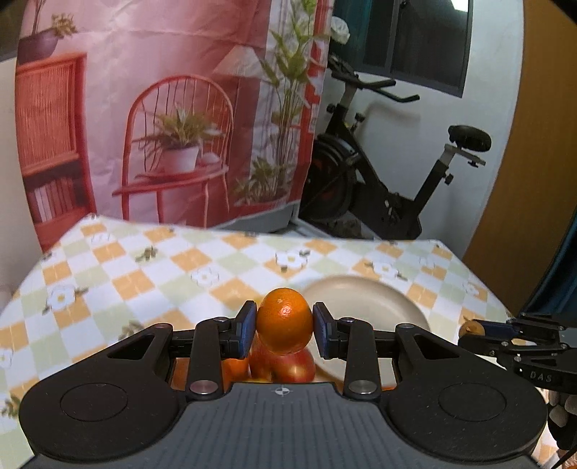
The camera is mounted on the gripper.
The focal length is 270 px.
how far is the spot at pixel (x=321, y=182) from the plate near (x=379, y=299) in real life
111.9 cm.
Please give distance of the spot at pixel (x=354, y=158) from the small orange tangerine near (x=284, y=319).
127.0 cm.
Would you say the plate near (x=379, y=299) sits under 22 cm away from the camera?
No.
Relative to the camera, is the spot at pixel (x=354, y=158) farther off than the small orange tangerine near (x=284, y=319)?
Yes.
